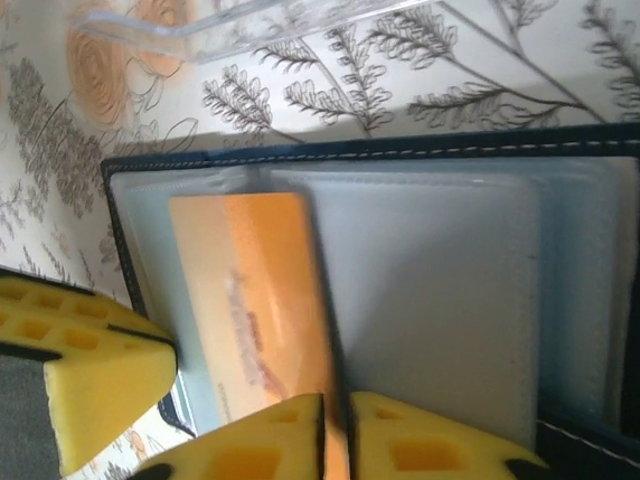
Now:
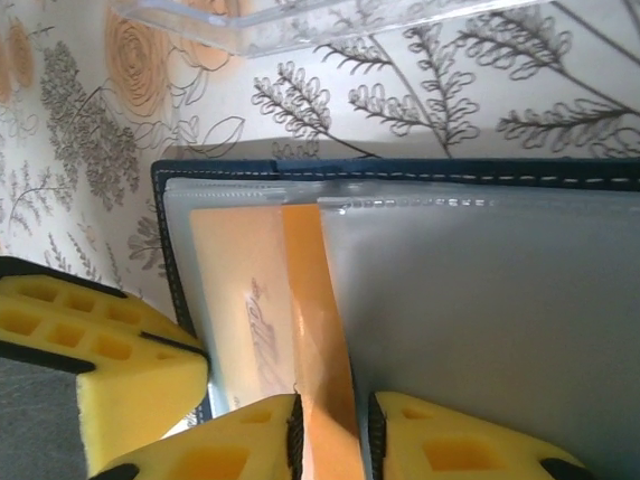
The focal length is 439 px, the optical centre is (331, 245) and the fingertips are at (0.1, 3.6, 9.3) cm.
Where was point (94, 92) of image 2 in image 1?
[60, 104]
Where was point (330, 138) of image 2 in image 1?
[272, 131]
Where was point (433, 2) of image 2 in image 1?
[347, 6]
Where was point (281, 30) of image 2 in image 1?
[225, 37]
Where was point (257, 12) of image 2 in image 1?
[197, 21]
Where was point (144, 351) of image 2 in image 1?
[111, 342]
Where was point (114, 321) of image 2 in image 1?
[81, 316]
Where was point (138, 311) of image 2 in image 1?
[105, 306]
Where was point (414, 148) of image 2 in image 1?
[340, 133]
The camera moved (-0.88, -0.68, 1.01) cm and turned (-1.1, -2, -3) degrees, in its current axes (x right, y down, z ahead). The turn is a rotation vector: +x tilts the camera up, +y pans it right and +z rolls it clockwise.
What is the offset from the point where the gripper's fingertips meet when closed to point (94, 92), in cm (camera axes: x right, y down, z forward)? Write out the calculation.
Match in image 1: (60, 104)
Lens distortion: small
With the camera's turn undone = (60, 104) rotated by (1.1, 2, 3) degrees = (87, 84)
Parallax in y = 84 − 92 = -8 px, too small to triangulate
Estimated depth ≈ 16.2 cm
Right of the camera ≈ -8.9 cm
Down from the camera ≈ -5.7 cm
Offset = (right, down, depth) − fingertips = (-8.9, -5.7, 16.2) − (0.1, 3.6, 9.3) = (-9.0, -9.3, 6.9) cm
Between the fingers? no
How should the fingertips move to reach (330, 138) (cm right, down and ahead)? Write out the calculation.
Match in image 1: (272, 131)
Lens distortion: small
With the camera's turn undone = (272, 131) rotated by (1.1, 2, 3) degrees = (294, 120)
Parallax in x = 294 − 330 = -36 px
Pixels from centre = 294 − 331 = -37 px
Depth = (focal length × move right − pixels from centre × move ahead) ÷ parallax = (439 × (-0.88) − (-37) × 1.01) ÷ (-36) = (-386.32 − (-37.37)) ÷ (-36) = -348.95 ÷ (-36) = 9.7 cm
Right of the camera = (x − centre x) × depth ÷ focal length = (330 − 331) × 9.7 ÷ 439 = 0.0 cm
Down from the camera = (y − centre y) × depth ÷ focal length = (138 − 245) × 9.7 ÷ 439 = -2.4 cm
Offset = (right, down, depth) − fingertips = (0.0, -2.4, 9.7) − (0.1, 3.6, 9.3) = (-0.1, -6.0, 0.4) cm
Between the fingers? no
